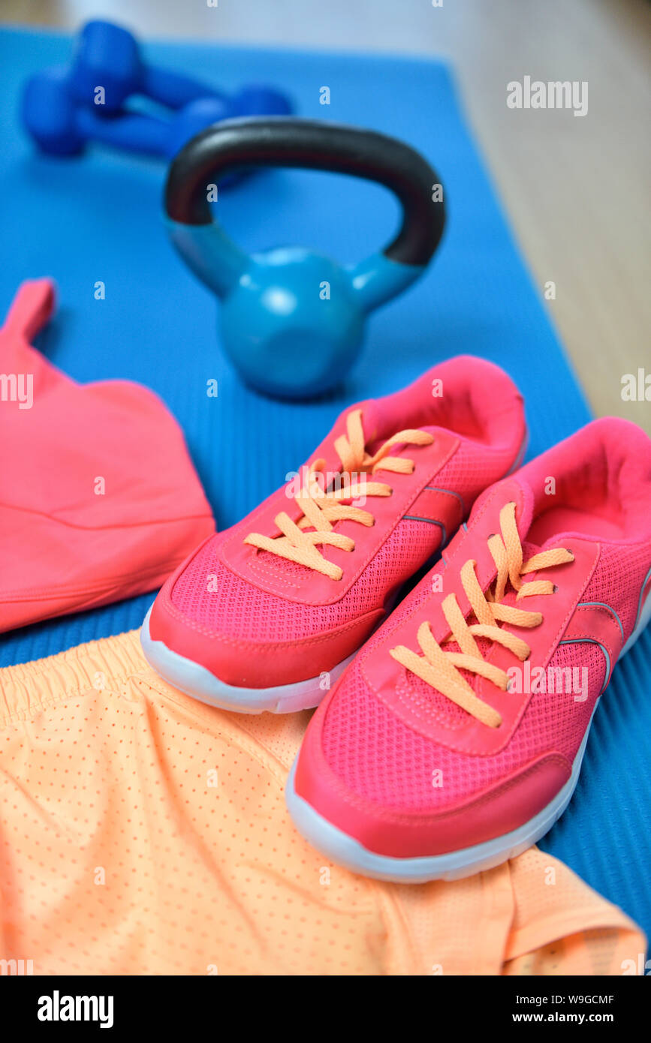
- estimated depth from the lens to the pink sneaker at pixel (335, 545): 20 in
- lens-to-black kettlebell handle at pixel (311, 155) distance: 25 in
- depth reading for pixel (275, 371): 27 in
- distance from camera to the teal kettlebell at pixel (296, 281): 26 in
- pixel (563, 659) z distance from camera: 19 in
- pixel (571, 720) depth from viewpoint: 18 in
